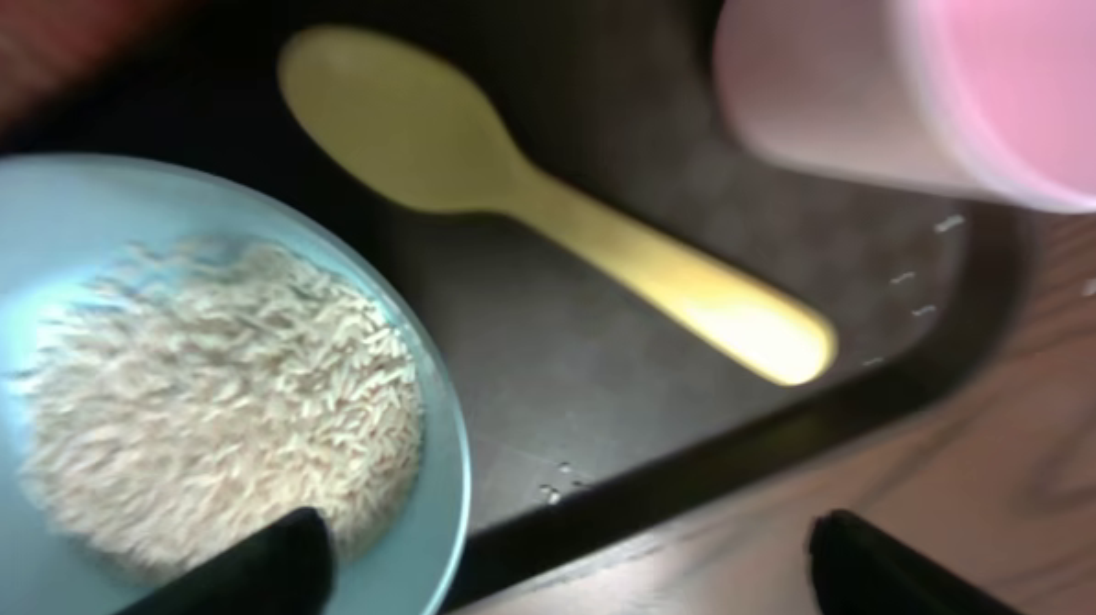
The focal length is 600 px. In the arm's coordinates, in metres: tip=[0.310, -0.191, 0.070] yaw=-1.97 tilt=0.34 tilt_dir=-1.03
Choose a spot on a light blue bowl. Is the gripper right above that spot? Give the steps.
Light blue bowl: at (65, 204)
Spot straight below the gripper: (513, 405)
Offset right in the image: about -0.088 m
Offset up in the image: about 0.053 m
Image right, in the arm's axes = (cos(yaw), sin(yaw)) = (cos(-1.97), sin(-1.97)) = (-0.389, -0.921)
Image up, in the arm's axes = (-sin(yaw), cos(yaw)) = (0.921, -0.389)
Move = offset right * image right + offset up * image up = -0.088 * (-0.389, -0.921) + 0.053 * (0.921, -0.389) = (0.083, 0.060) m
Target = tip + move = (0.310, -0.191) + (0.083, 0.060) = (0.393, -0.131) m
Length of the move = sqrt(0.083^2 + 0.060^2) = 0.102 m
Lined up (within 0.02 m)? 0.102 >= 0.02, so no
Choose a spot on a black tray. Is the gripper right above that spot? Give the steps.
Black tray: at (621, 419)
Spot straight below the gripper: (513, 405)
Offset right in the image: about 0.031 m
Offset up in the image: about -0.005 m
Image right, in the arm's axes = (cos(yaw), sin(yaw)) = (cos(-1.97), sin(-1.97)) = (-0.389, -0.921)
Image up, in the arm's axes = (-sin(yaw), cos(yaw)) = (0.921, -0.389)
Move = offset right * image right + offset up * image up = 0.031 * (-0.389, -0.921) + (-0.005) * (0.921, -0.389) = (-0.017, -0.027) m
Target = tip + move = (0.310, -0.191) + (-0.017, -0.027) = (0.293, -0.218) m
Length of the move = sqrt((-0.017)^2 + (-0.027)^2) = 0.032 m
Lined up (within 0.02 m)? 0.032 >= 0.02, so no
